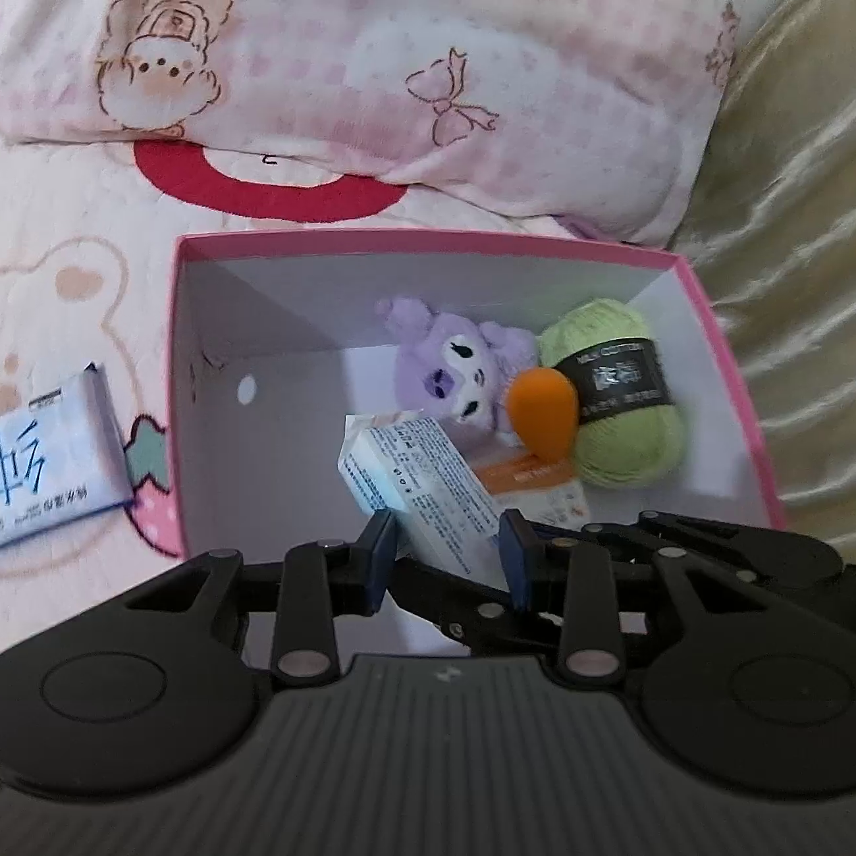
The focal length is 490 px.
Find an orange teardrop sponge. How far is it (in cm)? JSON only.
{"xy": [539, 400], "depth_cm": 26.1}
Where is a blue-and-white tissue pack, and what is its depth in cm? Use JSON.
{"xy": [45, 465], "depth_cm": 19.1}
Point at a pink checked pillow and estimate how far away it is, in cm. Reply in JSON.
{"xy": [579, 108], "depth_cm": 30.8}
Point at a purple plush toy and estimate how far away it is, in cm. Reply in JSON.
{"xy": [455, 369], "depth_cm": 26.2}
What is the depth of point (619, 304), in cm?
29.0
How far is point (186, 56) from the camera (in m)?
0.235
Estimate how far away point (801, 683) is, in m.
0.046
